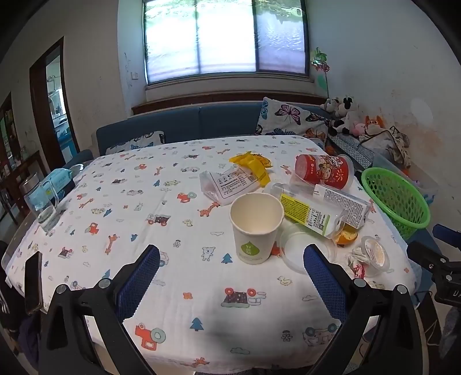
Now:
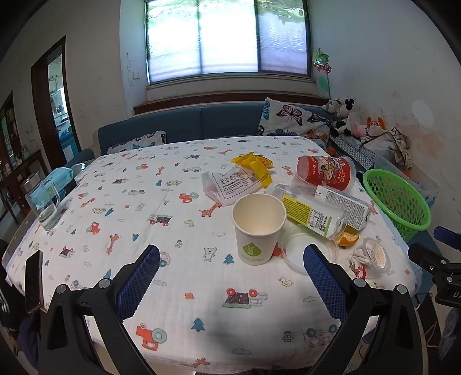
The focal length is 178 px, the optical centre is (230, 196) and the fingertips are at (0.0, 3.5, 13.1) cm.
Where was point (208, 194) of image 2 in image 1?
[206, 194]
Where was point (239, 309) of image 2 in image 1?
[238, 308]
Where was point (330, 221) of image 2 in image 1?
[328, 219]
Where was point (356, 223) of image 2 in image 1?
[354, 221]
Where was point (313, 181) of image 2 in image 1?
[311, 180]
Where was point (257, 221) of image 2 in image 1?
[255, 220]
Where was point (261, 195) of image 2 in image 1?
[259, 194]
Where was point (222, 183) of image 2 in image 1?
[219, 183]
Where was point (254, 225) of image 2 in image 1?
[252, 224]
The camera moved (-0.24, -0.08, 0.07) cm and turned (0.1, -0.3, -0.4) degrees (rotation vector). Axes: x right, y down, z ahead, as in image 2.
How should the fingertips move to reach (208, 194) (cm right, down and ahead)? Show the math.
Same point in image 1: (206, 194)
Lens distortion: small
Without the rotation = (206, 194) rotated by (-0.1, 0.3, 0.4) degrees = (207, 194)
Disparity in x = 207 - 208 = -1 px, too small to triangulate
Estimated depth ≈ 35.8 cm
Right of the camera = (x - centre x) · depth / focal length = (208 - 230) · 35.8 / 178 = -4.4 cm
Down from the camera = (y - centre y) · depth / focal length = (194 - 196) · 35.8 / 178 = -0.4 cm
Offset = (right, down, depth) - fingertips = (-4.4, -0.4, 35.8) - (0.0, 3.5, 13.1) = (-4.4, -3.9, 22.7) cm
Between the fingers? no
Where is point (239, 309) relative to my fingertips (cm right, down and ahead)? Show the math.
Same point in image 1: (238, 308)
Lens distortion: too large to triangulate
Estimated depth ≈ 18.8 cm
Right of the camera ≈ 1.2 cm
Down from the camera ≈ 13.9 cm
Offset = (right, down, depth) - fingertips = (1.2, 13.9, 18.8) - (0.0, 3.5, 13.1) = (1.2, 10.4, 5.7) cm
Between the fingers? no
